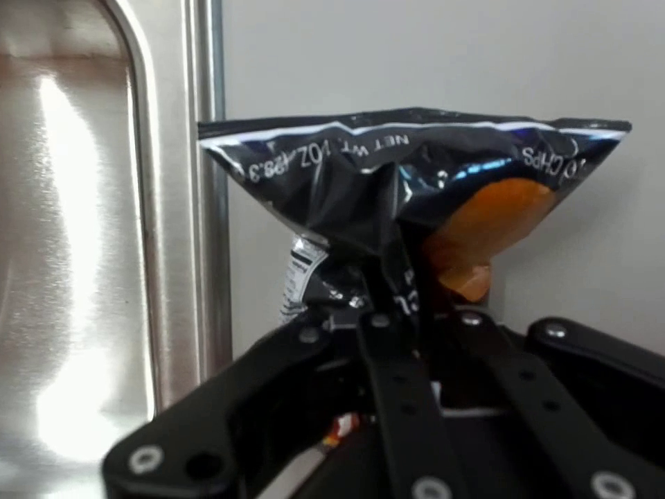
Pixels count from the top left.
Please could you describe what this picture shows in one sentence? A black gripper holds a dark chip packet with an orange patch above a pale grey surface, beside a shiny metal sink.
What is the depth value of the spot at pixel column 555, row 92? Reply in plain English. The distance from the camera to the spot at pixel column 555, row 92 is 25.1 cm.
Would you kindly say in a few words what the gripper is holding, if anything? A dark chip packet
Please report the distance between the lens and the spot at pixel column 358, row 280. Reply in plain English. Relative to the camera, the spot at pixel column 358, row 280 sits at a depth of 15.1 cm.
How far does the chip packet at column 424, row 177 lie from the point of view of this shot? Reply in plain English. The z-distance from the camera to the chip packet at column 424, row 177 is 13.2 cm.
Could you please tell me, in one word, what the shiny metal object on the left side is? Sink
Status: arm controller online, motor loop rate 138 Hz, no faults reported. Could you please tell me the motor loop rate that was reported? The reported motor loop rate is 138 Hz.
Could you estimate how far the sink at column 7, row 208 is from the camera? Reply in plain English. The sink at column 7, row 208 is at a depth of 31.6 cm.
